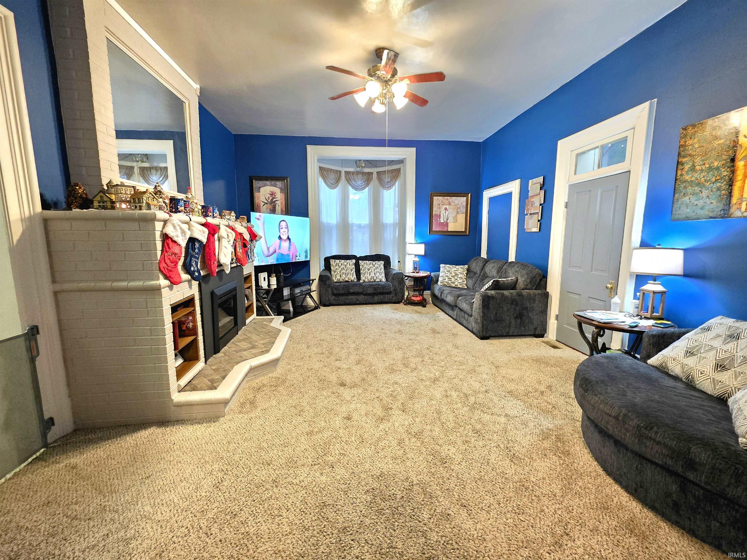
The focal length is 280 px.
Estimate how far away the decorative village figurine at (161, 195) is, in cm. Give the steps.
Endpoints: (157, 182), (167, 212)
Physical size ~ 24.2 cm
Apparent size = sqrt((167 - 157)**2 + (212 - 182)**2) = 32 px
Depth = focal length * physical size / apparent size = 280 * 24.2 / 32 = 211.8 cm
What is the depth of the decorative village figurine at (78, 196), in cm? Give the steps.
Endpoints: (77, 182), (77, 209)
Physical size ~ 18.1 cm
Apparent size = 209 - 182 = 27 px
Depth = focal length * physical size / apparent size = 280 * 18.1 / 27 = 187.7 cm
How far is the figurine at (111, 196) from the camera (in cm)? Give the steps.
Endpoints: (92, 197), (131, 197)
Physical size ~ 27.3 cm
Apparent size = 131 - 92 = 39 px
Depth = focal length * physical size / apparent size = 280 * 27.3 / 39 = 196.0 cm
